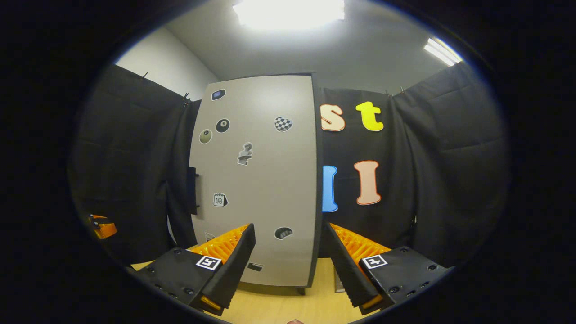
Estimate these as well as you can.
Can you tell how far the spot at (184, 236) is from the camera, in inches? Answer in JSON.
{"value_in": 24.9}
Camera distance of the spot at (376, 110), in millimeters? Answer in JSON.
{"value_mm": 818}
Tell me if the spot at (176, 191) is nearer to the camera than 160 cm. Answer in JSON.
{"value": true}
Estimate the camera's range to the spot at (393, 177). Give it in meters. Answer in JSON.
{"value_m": 0.697}
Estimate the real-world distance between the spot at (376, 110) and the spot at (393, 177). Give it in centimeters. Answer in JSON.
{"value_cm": 55.0}
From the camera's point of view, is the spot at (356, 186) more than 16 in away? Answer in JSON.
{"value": true}
